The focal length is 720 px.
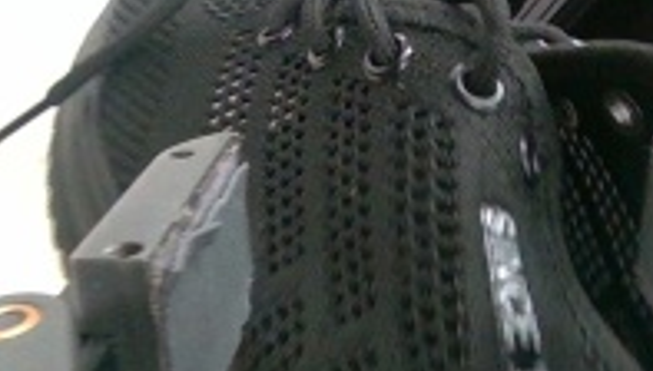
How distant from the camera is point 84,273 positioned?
7.8 centimetres

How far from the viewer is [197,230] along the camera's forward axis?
8.9 cm

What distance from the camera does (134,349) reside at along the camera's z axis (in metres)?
0.080

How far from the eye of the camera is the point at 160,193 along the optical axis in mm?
95

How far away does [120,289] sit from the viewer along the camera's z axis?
78 millimetres
